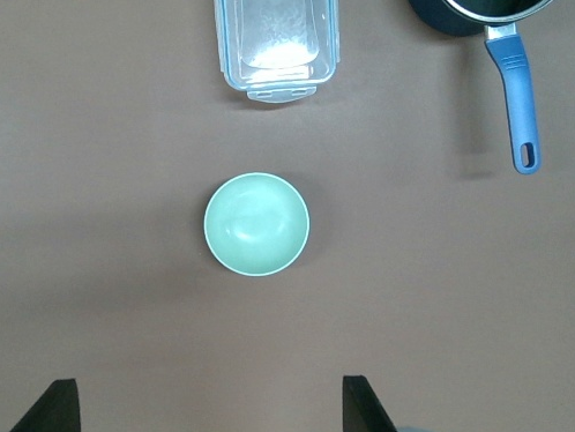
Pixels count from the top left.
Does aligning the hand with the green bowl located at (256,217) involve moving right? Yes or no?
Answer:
Yes.
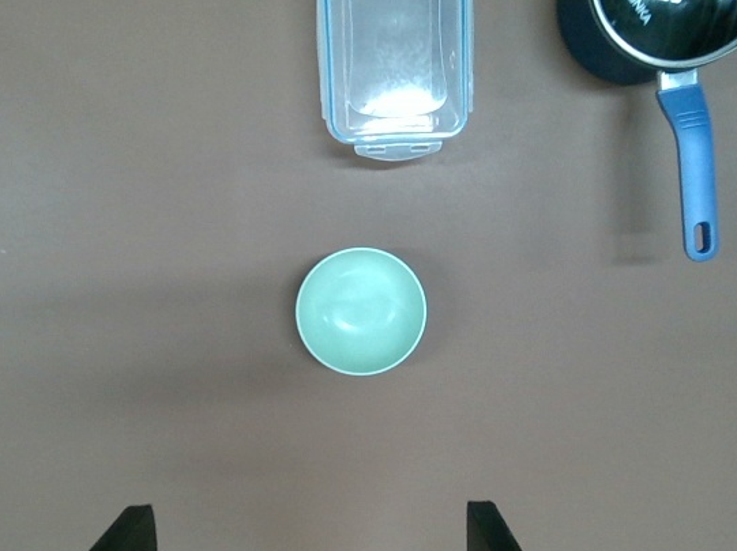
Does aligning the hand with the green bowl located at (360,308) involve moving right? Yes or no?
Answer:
Yes.
